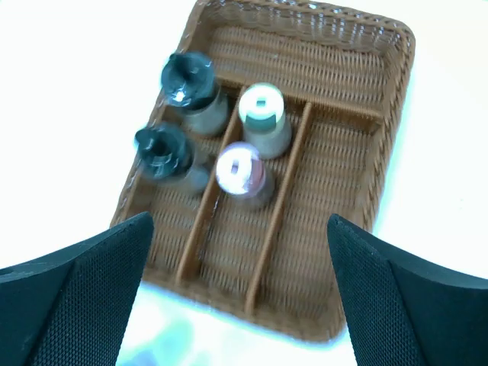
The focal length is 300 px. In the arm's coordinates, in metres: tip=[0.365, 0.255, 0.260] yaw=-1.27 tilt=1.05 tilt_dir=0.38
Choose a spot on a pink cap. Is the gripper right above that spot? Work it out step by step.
Pink cap: pixel (241, 168)
Going straight down, the gripper lands at: (268, 227)
Error right in the picture: about -0.022 m
Error up in the picture: about 0.056 m
Picture right, in the arm's axes = (cos(yaw), sin(yaw)) = (cos(-1.27), sin(-1.27)) = (0.296, -0.955)
Picture up, in the arm's axes = (-sin(yaw), cos(yaw)) = (0.955, 0.296)
Move = error right * picture right + error up * picture up = -0.022 * (0.296, -0.955) + 0.056 * (0.955, 0.296) = (0.047, 0.038) m
Goal = tip + move = (0.365, 0.255) + (0.047, 0.038) = (0.412, 0.293) m
Length of the move = sqrt(0.047^2 + 0.038^2) = 0.060 m
Lined up (within 0.02 m)? 0.060 >= 0.02, so no
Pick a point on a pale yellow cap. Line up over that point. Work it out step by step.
Pale yellow cap: pixel (261, 107)
Going straight down, the gripper lands at: (268, 227)
Error right in the picture: about -0.002 m
Error up in the picture: about 0.121 m
Picture right, in the arm's axes = (cos(yaw), sin(yaw)) = (cos(-1.27), sin(-1.27)) = (0.296, -0.955)
Picture up, in the arm's axes = (-sin(yaw), cos(yaw)) = (0.955, 0.296)
Move = error right * picture right + error up * picture up = -0.002 * (0.296, -0.955) + 0.121 * (0.955, 0.296) = (0.115, 0.038) m
Goal = tip + move = (0.365, 0.255) + (0.115, 0.038) = (0.480, 0.293) m
Length of the move = sqrt(0.115^2 + 0.038^2) = 0.121 m
Lined up already (within 0.02 m)? 0.121 >= 0.02, so no
